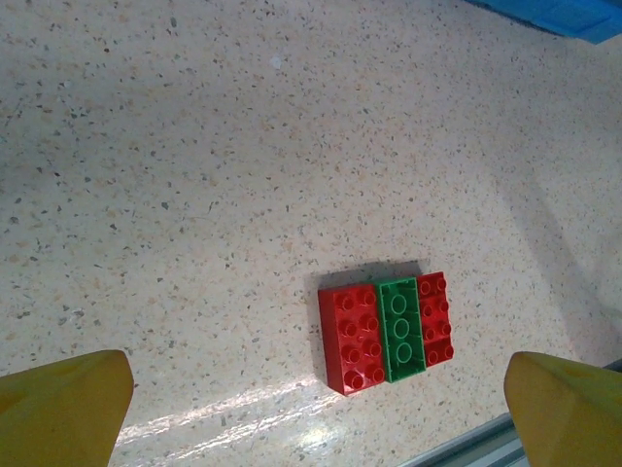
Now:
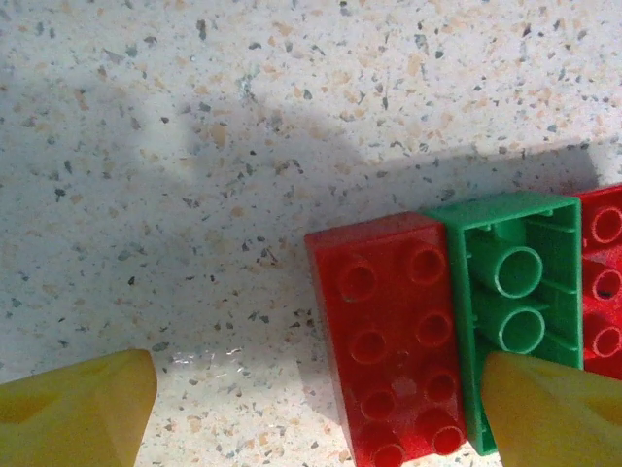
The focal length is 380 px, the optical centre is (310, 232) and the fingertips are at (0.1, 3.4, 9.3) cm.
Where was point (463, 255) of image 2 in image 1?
[381, 295]
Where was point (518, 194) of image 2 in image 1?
[395, 277]
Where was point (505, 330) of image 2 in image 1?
[395, 327]
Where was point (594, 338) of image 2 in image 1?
[425, 332]
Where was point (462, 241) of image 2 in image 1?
[380, 290]
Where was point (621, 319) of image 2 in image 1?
[433, 325]
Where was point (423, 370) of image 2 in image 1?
[368, 342]
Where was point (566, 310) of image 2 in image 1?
[415, 320]
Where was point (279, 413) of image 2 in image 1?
[302, 378]
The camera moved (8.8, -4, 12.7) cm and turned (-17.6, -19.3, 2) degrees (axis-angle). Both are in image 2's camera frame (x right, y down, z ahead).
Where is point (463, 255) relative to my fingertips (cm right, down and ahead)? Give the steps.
Match in image 1: (381, 295)
Lens distortion: small
With the camera's turn undone = (381, 295) rotated by (17.6, 19.3, -2) degrees = (529, 171)
Shift in y = 171 - 255 = -84 px
Pixels from centre = 171 - 232 = -61 px
Depth = (focal length * move down - pixels from centre * move ahead) / shift = (380 * (-4) - (-61) * 12.7) / (-84) = (-1520 - (-774.7)) / (-84) = -745.3 / (-84) = 8.9 cm
Right of the camera = (x - centre x) * depth / focal length = (463 - 310) * 8.9 / 380 = 3.6 cm
Down from the camera = (y - centre y) * depth / focal length = (255 - 232) * 8.9 / 380 = 0.5 cm
From the fingertips = (right, down, depth) - fingertips = (3.6, 0.5, 8.9) - (0.1, 3.4, 9.3) = (3.5, -2.9, -0.4) cm
If I closed now, would that point be between the fingertips? no
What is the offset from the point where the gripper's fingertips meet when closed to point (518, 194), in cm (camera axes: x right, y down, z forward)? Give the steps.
Match in image 1: (395, 277)
Lens distortion: small
With the camera's turn undone = (395, 277) rotated by (17.6, 19.3, -2) degrees = (550, 150)
Shift in y = 150 - 194 = -44 px
Pixels from centre = 150 - 232 = -82 px
Depth = (focal length * move down - pixels from centre * move ahead) / shift = (380 * (-4) - (-82) * 12.7) / (-44) = (-1520 - (-1041.4)) / (-44) = -478.6 / (-44) = 10.9 cm
Right of the camera = (x - centre x) * depth / focal length = (518 - 310) * 10.9 / 380 = 6.0 cm
Down from the camera = (y - centre y) * depth / focal length = (194 - 232) * 10.9 / 380 = -1.1 cm
From the fingertips = (right, down, depth) - fingertips = (6.0, -1.1, 10.9) - (0.1, 3.4, 9.3) = (5.9, -4.5, 1.6) cm
If I closed now, would that point be between the fingertips? no
